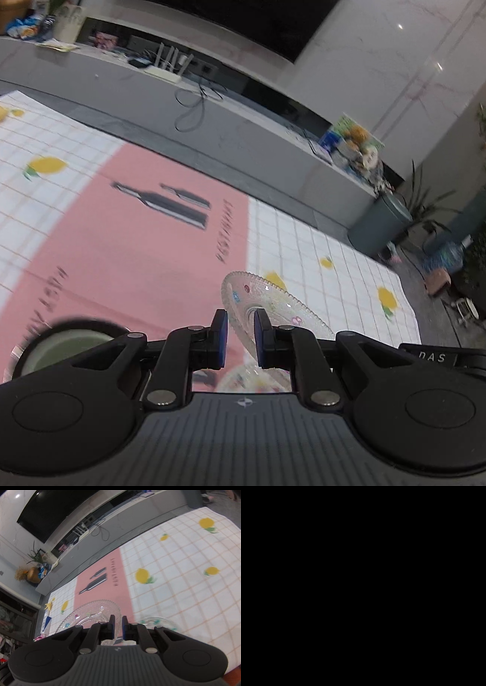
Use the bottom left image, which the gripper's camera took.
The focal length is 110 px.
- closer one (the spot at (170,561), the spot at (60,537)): The spot at (170,561)
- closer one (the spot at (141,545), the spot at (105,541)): The spot at (141,545)
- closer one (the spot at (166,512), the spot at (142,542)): The spot at (142,542)
